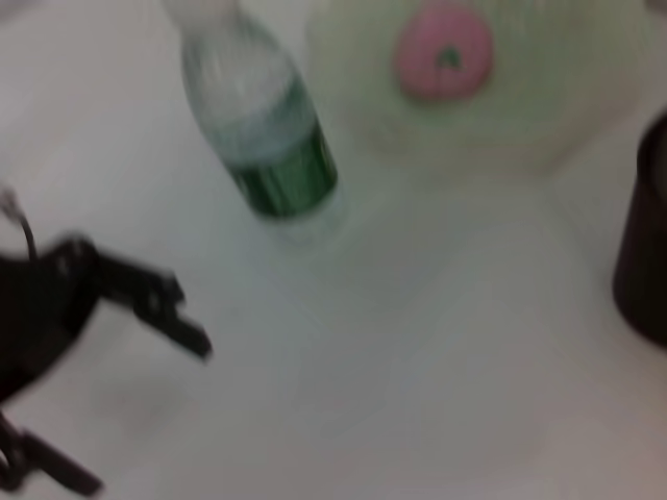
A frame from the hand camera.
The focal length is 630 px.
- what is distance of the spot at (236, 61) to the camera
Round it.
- 30 centimeters
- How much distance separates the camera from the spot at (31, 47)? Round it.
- 59 centimeters
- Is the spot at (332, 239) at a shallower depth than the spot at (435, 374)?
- nope
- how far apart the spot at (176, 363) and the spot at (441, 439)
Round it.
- 15 centimeters
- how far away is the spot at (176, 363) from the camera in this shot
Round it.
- 36 centimeters
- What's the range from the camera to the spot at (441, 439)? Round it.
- 30 centimeters
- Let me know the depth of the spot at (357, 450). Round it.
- 30 centimeters
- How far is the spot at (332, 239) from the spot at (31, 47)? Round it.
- 39 centimeters
